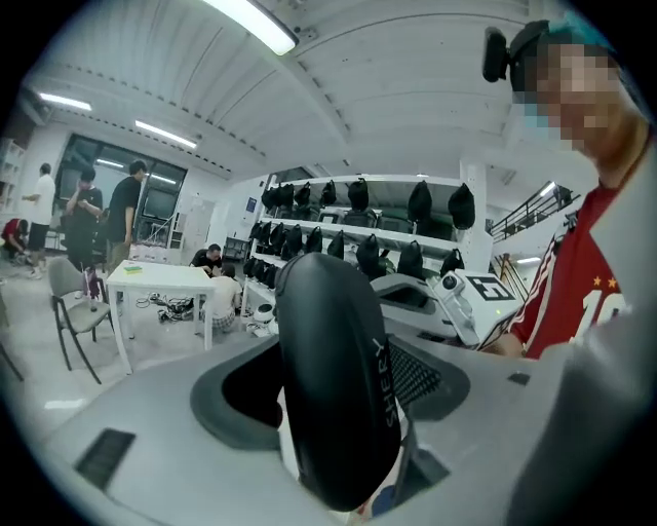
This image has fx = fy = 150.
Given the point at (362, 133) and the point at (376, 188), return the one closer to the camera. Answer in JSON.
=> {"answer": "point at (376, 188)"}
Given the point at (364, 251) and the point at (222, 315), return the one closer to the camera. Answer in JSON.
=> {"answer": "point at (364, 251)"}
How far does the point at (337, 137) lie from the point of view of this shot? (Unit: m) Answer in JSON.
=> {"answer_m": 1.67}
